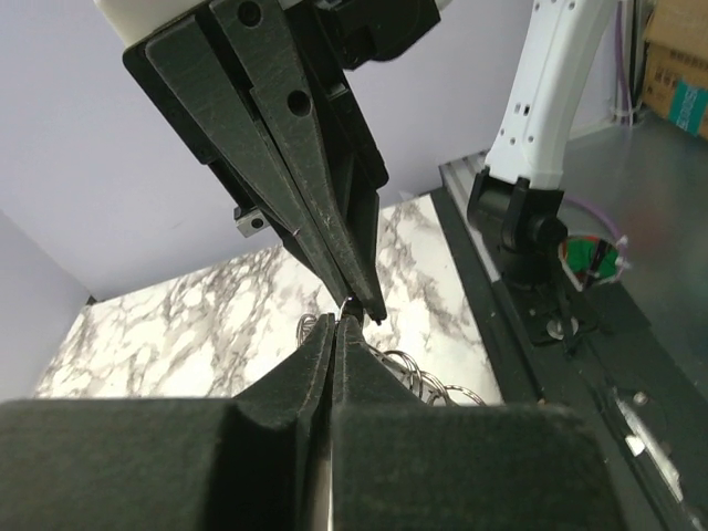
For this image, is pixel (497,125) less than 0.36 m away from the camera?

nope

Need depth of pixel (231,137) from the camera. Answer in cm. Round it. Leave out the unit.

15

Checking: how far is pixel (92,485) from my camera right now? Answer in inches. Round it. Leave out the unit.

1

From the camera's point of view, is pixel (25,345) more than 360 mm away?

yep

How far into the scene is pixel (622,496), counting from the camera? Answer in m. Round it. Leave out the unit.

0.34

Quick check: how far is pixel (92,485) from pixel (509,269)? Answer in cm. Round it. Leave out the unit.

51

